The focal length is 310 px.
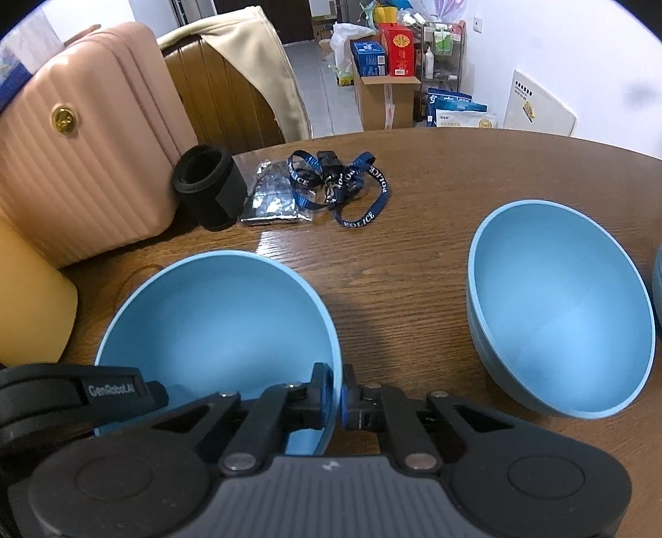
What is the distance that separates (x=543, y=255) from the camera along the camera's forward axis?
7.68 inches

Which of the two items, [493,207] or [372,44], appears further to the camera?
[372,44]

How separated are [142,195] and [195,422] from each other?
25.2 cm

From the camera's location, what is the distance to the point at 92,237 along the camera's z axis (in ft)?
0.867

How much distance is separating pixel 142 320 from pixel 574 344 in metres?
0.310

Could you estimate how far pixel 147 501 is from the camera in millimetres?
38

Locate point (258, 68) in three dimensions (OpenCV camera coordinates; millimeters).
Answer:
(-112, -346, 358)

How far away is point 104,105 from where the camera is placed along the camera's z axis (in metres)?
0.157

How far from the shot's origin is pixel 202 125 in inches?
16.87

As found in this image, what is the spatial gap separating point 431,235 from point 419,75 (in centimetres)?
173.2

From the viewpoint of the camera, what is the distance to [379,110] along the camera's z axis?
1.504 metres

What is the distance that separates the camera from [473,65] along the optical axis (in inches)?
46.74

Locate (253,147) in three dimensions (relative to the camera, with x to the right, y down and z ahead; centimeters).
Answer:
(-13.8, -26.0, 47.5)

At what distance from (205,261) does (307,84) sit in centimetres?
274.4

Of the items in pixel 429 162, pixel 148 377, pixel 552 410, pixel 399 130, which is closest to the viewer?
pixel 552 410

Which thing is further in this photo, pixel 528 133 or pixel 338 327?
pixel 528 133

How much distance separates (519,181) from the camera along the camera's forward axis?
0.289 m
